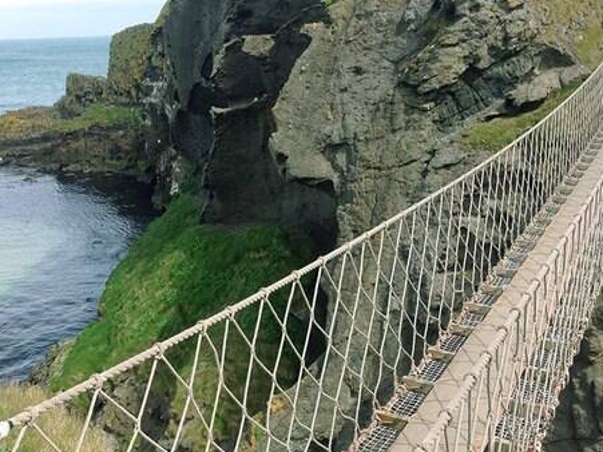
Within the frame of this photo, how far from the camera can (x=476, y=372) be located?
3.90 meters

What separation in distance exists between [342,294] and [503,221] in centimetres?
267

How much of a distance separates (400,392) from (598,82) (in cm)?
787

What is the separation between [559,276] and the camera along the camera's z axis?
19.9 feet

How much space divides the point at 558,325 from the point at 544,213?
212 centimetres

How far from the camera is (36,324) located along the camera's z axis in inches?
807

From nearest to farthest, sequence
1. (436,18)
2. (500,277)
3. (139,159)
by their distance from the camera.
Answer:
1. (500,277)
2. (436,18)
3. (139,159)

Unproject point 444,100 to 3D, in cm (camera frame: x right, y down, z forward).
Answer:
(242, -212, 1151)

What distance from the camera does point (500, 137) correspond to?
10.9 meters

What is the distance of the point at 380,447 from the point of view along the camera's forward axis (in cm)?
460

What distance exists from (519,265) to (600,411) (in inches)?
160

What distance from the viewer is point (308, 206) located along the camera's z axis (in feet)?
48.6

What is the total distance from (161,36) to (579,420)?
1271 inches

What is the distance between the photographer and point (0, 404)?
7.88 meters

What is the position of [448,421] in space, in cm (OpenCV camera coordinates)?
(78, 105, 358)

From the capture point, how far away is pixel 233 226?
18.1 metres

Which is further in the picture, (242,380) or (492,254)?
(242,380)

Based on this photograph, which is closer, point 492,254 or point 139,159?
point 492,254

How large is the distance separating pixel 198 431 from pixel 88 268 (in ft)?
51.3

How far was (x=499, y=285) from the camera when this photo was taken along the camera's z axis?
6701 millimetres

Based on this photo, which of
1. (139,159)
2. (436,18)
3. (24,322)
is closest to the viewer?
(436,18)

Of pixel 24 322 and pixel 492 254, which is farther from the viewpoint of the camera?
pixel 24 322

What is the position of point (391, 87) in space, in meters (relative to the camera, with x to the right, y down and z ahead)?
(1.58, -2.46, 12.01)
